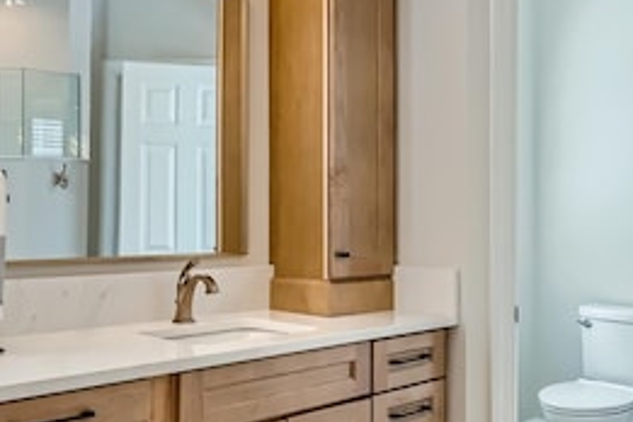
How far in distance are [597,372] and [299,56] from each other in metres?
2.20

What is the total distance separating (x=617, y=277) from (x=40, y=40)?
2.99 metres

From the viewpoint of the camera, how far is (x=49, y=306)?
2.18 metres

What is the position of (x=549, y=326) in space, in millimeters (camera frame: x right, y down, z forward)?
(1259, 624, 4113)

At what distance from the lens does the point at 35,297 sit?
7.04 ft

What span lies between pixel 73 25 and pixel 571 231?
2.81m

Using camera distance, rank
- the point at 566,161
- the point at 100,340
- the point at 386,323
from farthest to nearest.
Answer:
the point at 566,161
the point at 386,323
the point at 100,340

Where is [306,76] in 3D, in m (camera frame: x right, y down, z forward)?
(-0.03, -0.47, 2.66)

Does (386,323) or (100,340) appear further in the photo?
(386,323)

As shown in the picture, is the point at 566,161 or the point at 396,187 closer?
the point at 396,187

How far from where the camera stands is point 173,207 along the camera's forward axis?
2520mm

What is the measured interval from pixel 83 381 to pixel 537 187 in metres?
3.11

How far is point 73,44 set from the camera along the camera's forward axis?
2.24 metres

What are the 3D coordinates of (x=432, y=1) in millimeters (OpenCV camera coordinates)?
(414, -746, 2715)

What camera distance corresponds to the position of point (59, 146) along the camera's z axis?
7.23 ft

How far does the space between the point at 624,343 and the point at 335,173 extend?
1.89 m

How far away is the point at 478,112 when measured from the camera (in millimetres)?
2616

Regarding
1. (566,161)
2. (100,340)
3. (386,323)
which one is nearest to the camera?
(100,340)

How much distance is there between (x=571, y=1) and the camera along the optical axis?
400 cm

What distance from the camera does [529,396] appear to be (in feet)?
13.6

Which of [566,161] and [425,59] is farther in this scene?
[566,161]

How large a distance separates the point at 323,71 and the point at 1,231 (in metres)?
1.21

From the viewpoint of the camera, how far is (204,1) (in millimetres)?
2614
